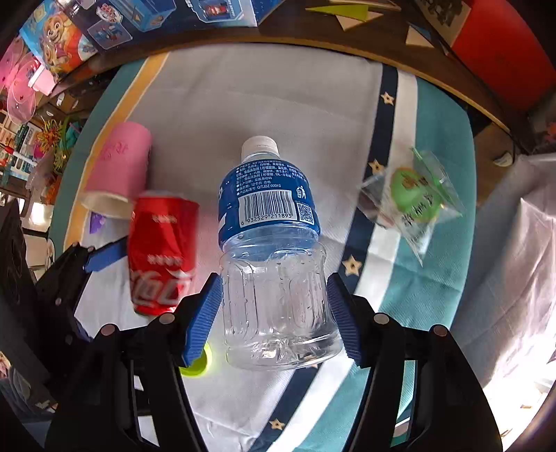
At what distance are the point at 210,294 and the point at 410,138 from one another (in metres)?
0.221

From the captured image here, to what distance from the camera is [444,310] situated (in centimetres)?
14.4

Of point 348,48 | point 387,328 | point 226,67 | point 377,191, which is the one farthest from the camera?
point 226,67

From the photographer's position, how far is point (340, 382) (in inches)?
5.87

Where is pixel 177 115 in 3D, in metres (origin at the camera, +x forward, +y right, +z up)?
(0.208, -0.115, 0.126)

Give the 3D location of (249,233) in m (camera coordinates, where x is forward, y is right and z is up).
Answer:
(0.105, -0.013, -0.005)

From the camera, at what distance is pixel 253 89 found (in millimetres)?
199

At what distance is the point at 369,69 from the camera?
18.0 centimetres

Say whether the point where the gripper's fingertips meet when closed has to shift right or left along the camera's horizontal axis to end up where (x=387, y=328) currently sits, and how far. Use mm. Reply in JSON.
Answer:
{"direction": "right", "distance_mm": 43}

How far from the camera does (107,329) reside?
60mm

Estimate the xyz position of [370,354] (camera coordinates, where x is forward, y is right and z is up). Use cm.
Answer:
(6.1, 3.4, -4.7)

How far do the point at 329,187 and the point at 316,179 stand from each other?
0.52 inches

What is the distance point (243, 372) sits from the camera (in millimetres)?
162

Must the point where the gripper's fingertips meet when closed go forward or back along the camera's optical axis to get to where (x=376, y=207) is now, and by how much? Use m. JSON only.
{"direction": "forward", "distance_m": 0.023}

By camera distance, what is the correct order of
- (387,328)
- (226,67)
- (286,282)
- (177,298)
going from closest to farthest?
1. (387,328)
2. (286,282)
3. (177,298)
4. (226,67)

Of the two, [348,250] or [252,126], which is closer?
[348,250]

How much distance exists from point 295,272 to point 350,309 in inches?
1.23

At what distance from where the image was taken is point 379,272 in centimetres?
15.9

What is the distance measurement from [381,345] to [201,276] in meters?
0.158

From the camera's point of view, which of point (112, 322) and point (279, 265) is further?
point (112, 322)

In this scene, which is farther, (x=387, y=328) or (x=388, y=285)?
(x=388, y=285)

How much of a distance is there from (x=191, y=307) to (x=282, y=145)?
6.08 inches

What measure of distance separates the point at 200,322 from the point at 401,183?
6.33 inches

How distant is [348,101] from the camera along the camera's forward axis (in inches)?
7.21

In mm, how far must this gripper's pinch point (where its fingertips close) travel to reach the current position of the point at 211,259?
76

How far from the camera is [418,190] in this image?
0.135 meters

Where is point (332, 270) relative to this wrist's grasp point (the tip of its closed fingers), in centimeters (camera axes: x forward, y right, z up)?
(3.6, 4.5, -0.1)
